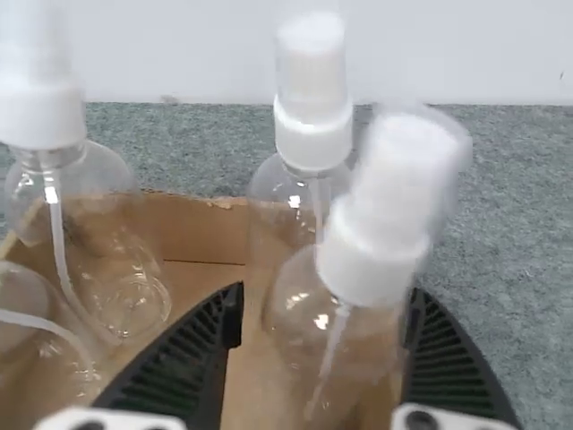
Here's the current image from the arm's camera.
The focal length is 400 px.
Operator: In this picture, how far from the camera is the spot at pixel x=184, y=146? Answer in a sentence.
Robot: The spot at pixel x=184, y=146 lies at roughly 0.296 m from the camera.
Operator: Compared with the spot at pixel x=484, y=382, is the spot at pixel x=390, y=76 closer to the camera?
Robot: no
Operator: Tell me how far into the scene the spot at pixel x=347, y=22 sits, measured from the camera. Answer in a sentence.
Robot: In this image, the depth of the spot at pixel x=347, y=22 is roughly 0.298 m.
Operator: Of the two, the spot at pixel x=511, y=183 and the spot at pixel x=131, y=412, which is closest to the camera? Answer in a sentence.
Robot: Checking the spot at pixel x=511, y=183 against the spot at pixel x=131, y=412, the one with less depth is the spot at pixel x=131, y=412.
Operator: Distance of the spot at pixel x=184, y=146 relative to the spot at pixel x=200, y=249? Answer in a sentence.
Robot: The Euclidean distance from the spot at pixel x=200, y=249 to the spot at pixel x=184, y=146 measures 0.106 m.
Operator: From this vantage point, how far off is the spot at pixel x=200, y=249? Answer in a sentence.
Robot: Relative to the camera, the spot at pixel x=200, y=249 sits at a depth of 0.221 m.
Operator: How much distance lies between the spot at pixel x=347, y=22 and the spot at pixel x=131, y=412, point to point? Answer in a sentence.
Robot: The vector from the spot at pixel x=347, y=22 to the spot at pixel x=131, y=412 has a length of 0.293 m.
